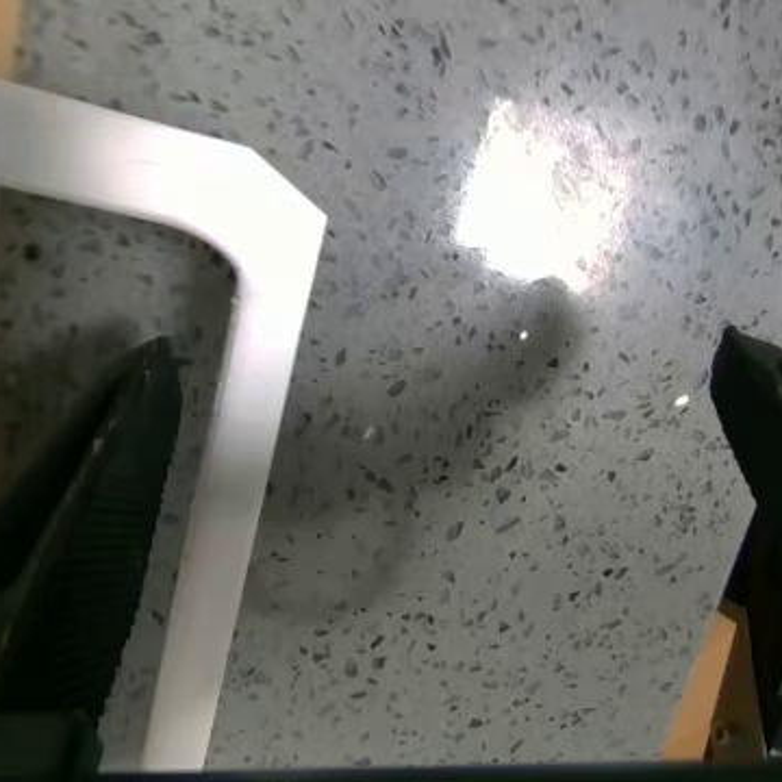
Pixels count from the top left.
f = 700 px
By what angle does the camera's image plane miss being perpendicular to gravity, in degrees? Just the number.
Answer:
19
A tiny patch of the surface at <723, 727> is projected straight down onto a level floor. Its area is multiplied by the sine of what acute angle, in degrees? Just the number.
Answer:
1
